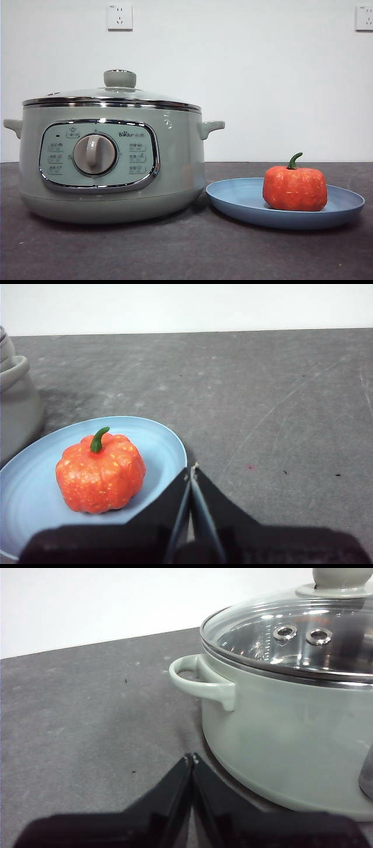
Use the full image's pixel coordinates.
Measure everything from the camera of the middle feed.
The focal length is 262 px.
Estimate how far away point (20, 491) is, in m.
0.278
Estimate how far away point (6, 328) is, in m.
0.811
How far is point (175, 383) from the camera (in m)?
0.478
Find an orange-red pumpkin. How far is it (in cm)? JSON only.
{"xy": [101, 473], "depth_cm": 22.6}
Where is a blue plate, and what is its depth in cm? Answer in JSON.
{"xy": [157, 441], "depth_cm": 32.8}
